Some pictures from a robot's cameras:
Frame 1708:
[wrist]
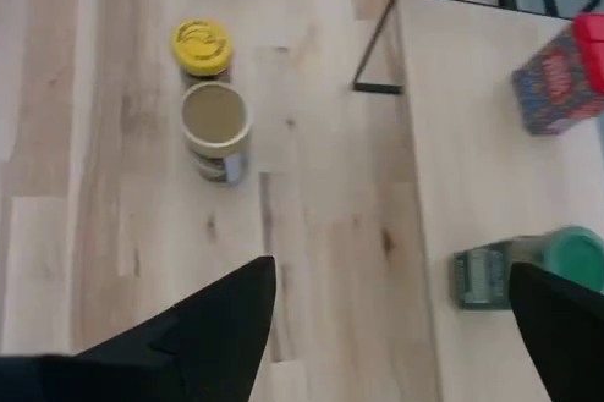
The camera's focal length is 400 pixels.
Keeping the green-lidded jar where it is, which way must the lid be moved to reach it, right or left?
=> right
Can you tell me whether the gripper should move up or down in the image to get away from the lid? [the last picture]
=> down
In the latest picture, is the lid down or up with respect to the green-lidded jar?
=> up
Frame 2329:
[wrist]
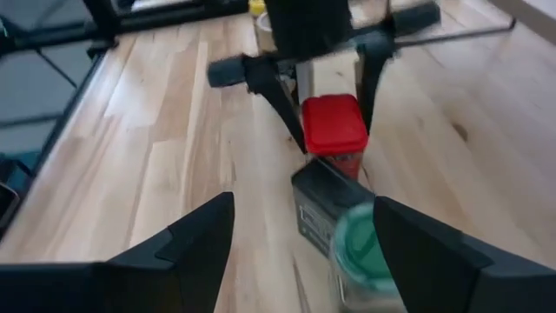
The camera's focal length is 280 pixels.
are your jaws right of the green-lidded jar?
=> nope
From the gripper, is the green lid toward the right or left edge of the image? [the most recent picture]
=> right
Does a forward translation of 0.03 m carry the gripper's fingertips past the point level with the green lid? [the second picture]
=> yep
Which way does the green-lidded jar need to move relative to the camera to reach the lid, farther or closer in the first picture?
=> farther
